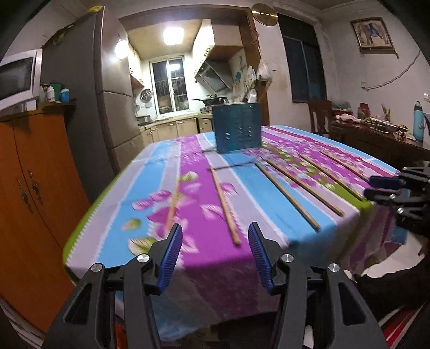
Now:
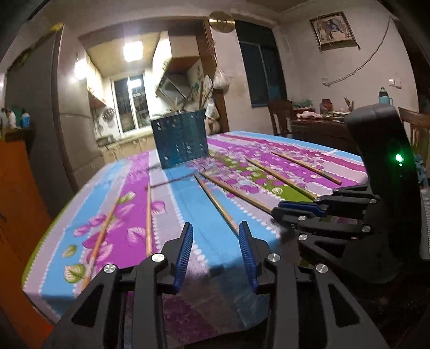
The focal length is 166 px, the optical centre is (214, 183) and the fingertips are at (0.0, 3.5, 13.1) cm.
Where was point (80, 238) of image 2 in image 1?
[143, 212]
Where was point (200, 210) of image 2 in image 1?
[270, 195]
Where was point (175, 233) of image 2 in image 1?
[252, 212]
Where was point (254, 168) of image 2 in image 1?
[307, 164]
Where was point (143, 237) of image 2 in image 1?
[221, 215]
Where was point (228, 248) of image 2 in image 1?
[301, 227]
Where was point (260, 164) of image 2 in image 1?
[312, 161]
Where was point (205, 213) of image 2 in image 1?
[276, 199]
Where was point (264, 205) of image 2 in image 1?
[324, 198]
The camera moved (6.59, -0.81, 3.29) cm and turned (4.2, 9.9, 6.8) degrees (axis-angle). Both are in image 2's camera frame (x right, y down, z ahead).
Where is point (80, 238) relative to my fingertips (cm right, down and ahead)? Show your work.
Same point in image 1: (143, 212)
Lens distortion: too large to triangulate
Depth ≈ 18.9 cm
Right of the camera ≈ -21.4 cm
Down from the camera ≈ 8.9 cm
From the fingertips = (right, down, depth) − fingertips = (-21.4, 8.9, 18.9) − (0.0, 3.5, 13.1) = (-21.4, 5.4, 5.8) cm
Would the fingertips close on that exact spot? no
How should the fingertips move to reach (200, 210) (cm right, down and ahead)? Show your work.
Same point in image 1: (270, 195)
Lens distortion: small
With the camera's turn undone = (270, 195) rotated by (-4.2, -9.9, -6.8) degrees = (242, 202)
Parallax in x = 242 − 200 = 42 px
Pixels from centre = 242 − 214 = 28 px
Depth = (focal length × move right − pixels from centre × move ahead) ÷ parallax = (166 × 6.59 − 28 × 3.29) ÷ 42 = (1093.94 − 92.12) ÷ 42 = 1001.82 ÷ 42 = 23.9 cm
Right of the camera = (x − centre x) × depth ÷ focal length = (200 − 214) × 23.9 ÷ 166 = -2.0 cm
Down from the camera = (y − centre y) × depth ÷ focal length = (210 − 183) × 23.9 ÷ 166 = 3.9 cm
From the fingertips = (right, down, depth) − fingertips = (-2.0, 3.9, 23.9) − (0.0, 3.5, 13.1) = (-2.0, 0.4, 10.8) cm
Would the fingertips close on that exact spot? no
